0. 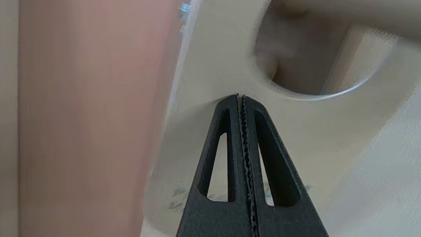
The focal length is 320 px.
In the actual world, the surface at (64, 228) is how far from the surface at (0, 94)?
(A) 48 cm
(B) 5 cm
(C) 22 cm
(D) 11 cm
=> C
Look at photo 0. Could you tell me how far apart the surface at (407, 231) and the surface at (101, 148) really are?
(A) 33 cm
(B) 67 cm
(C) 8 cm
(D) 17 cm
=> A
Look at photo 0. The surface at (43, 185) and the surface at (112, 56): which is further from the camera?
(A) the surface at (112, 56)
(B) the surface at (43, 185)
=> B
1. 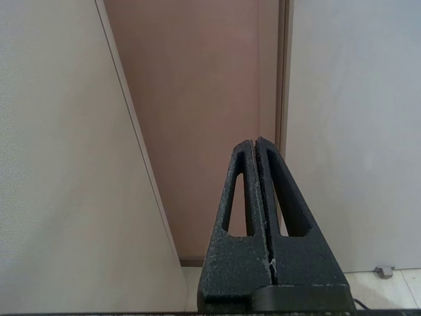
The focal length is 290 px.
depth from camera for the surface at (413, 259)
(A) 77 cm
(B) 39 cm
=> A
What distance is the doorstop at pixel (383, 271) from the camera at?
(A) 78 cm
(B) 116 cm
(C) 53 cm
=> A
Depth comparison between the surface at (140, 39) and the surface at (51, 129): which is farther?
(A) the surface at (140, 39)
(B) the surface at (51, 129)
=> A
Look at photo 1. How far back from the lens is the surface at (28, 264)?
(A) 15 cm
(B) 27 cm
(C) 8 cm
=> B
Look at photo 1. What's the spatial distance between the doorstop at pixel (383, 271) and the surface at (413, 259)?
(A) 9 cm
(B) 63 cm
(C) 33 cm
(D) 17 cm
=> A
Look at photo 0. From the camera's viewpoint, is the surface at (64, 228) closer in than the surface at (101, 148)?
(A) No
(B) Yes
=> A
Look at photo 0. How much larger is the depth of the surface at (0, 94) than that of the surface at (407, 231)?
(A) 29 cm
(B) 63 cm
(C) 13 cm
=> A
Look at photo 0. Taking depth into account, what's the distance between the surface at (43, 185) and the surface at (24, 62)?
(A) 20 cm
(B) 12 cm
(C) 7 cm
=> A
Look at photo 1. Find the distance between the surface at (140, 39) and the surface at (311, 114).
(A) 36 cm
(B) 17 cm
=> A
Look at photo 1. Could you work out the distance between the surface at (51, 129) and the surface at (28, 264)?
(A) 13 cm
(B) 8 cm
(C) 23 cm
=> A
